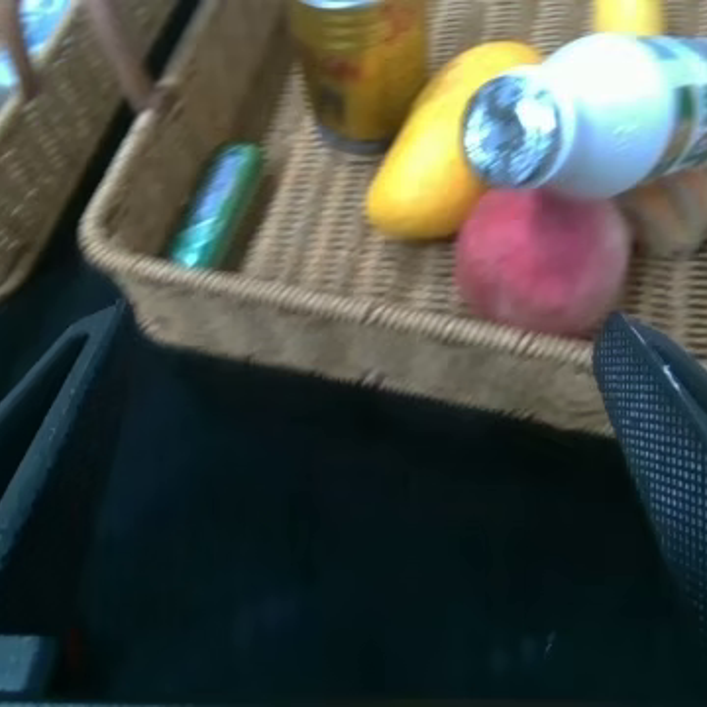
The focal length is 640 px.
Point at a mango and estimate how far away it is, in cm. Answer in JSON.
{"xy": [425, 195], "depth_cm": 28.9}
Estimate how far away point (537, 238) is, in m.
0.239
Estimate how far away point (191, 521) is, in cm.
27.9
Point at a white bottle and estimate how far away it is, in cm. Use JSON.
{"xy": [594, 120], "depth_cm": 18.6}
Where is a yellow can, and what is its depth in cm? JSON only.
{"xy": [358, 36], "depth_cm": 28.0}
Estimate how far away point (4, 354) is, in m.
0.332
